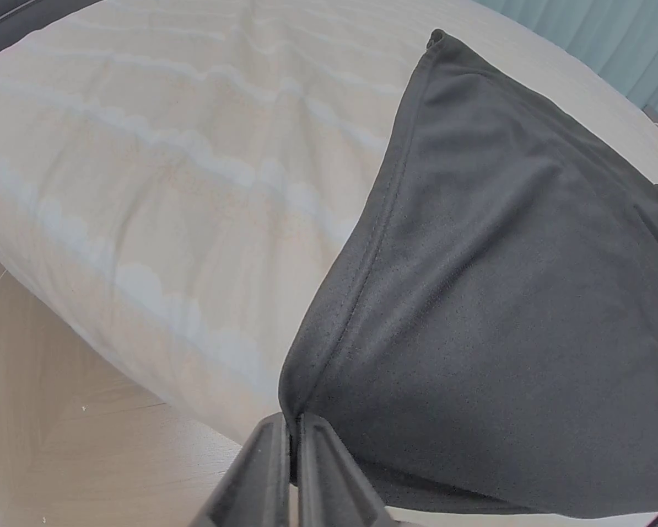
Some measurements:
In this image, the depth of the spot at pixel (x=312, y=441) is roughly 7.2 cm.
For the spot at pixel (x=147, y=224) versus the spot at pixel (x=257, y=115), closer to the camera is the spot at pixel (x=147, y=224).
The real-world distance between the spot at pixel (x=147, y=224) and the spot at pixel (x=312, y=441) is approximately 11.4 cm.
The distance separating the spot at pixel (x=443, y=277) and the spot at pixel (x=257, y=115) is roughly 14.0 cm.
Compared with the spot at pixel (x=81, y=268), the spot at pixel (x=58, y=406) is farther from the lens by 25.2 cm.
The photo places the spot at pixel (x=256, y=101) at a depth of 16.9 cm.
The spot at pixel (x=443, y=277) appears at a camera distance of 12.5 cm.
